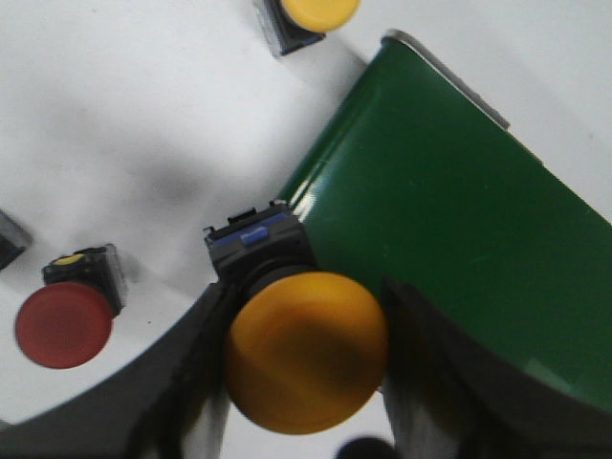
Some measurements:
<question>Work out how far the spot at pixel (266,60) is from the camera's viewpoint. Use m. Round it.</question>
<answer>Looks like 0.28 m.</answer>
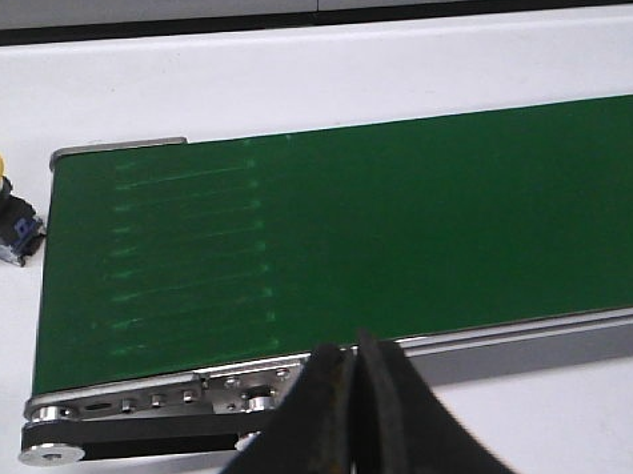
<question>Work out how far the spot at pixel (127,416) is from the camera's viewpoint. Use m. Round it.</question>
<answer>Looks like 0.33 m.</answer>
